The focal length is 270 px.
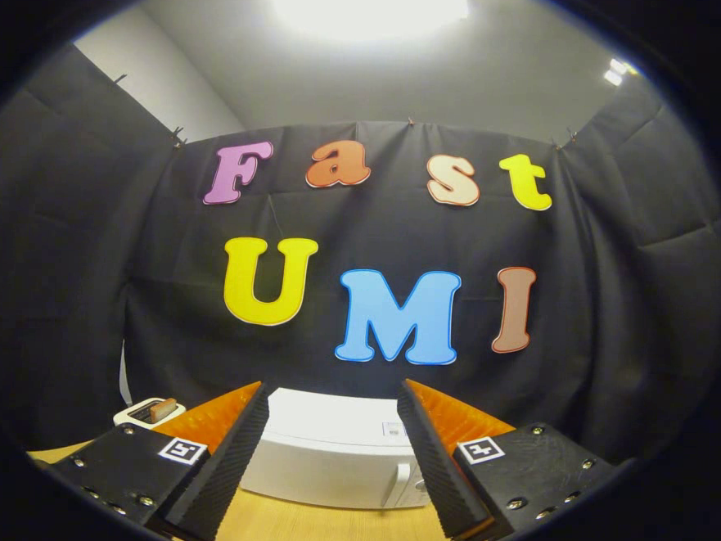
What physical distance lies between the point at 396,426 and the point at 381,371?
24.7cm

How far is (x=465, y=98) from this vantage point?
1661 millimetres

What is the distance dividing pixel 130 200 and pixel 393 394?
4.074 feet

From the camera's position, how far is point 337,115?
79.63 inches

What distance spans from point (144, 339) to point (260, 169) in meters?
0.86

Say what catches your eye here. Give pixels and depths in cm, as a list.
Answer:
- small white plate (147,412): 40.4 cm

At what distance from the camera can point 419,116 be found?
1948mm

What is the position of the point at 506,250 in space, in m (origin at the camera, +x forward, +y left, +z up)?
(0.745, -0.456, 0.073)

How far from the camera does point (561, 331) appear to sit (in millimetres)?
686

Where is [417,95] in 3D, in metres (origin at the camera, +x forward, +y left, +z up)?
(1.721, -0.510, 1.654)

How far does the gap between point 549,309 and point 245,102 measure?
2.73 m

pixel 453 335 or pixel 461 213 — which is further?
pixel 461 213

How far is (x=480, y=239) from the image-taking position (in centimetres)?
75.8

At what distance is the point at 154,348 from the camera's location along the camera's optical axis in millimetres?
726

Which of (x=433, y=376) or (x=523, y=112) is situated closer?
(x=433, y=376)

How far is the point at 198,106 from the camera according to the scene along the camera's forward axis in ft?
4.68

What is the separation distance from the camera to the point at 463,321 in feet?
2.32

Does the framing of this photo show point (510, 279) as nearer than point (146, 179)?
Yes
